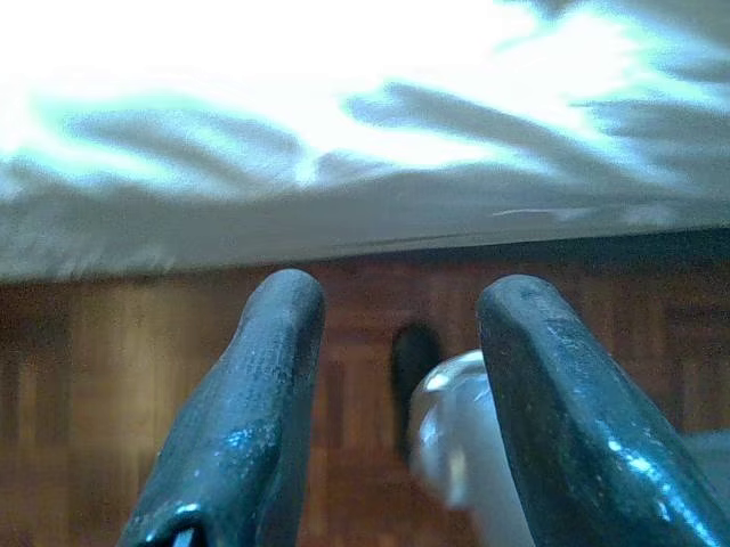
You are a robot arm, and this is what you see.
Estimate the distance that separates the point at (x=518, y=282) and the parquet floor near (x=138, y=377). Tell me briefly.
Estimated: 0.730 metres.
From this vantage point, how far off is the point at (x=452, y=35)? Tell me briefly.
Looks like 0.231 metres.
The parquet floor near (x=138, y=377): more than 0.3 metres from the lens or not?
yes
Which is the more faraway one, the mattress near (x=343, y=218) or the point at (x=33, y=442)? Tell me briefly.
Farther: the point at (x=33, y=442)
Figure out the depth difference between the point at (x=363, y=514) and the closer point at (x=232, y=109)
Tell me briefly.
Around 0.433 metres deeper.
How far does the point at (x=645, y=170) lie from the point of view of this shot? Tell me briefly.
The camera is 0.247 metres from the point at (x=645, y=170).
Compute the norm of the vector from the mattress near (x=343, y=218) to the point at (x=679, y=403). Tell me briefly.
Roughly 0.657 metres in a straight line.
